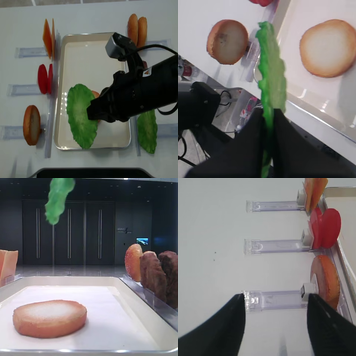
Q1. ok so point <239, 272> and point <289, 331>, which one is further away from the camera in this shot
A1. point <239, 272>

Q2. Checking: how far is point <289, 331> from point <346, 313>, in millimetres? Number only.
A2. 102

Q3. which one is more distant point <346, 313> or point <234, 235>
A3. point <234, 235>

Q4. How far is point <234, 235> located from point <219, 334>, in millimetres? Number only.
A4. 384

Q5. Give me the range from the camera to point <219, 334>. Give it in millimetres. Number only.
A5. 73

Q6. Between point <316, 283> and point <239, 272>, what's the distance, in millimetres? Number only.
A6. 165

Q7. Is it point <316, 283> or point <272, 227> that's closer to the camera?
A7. point <316, 283>

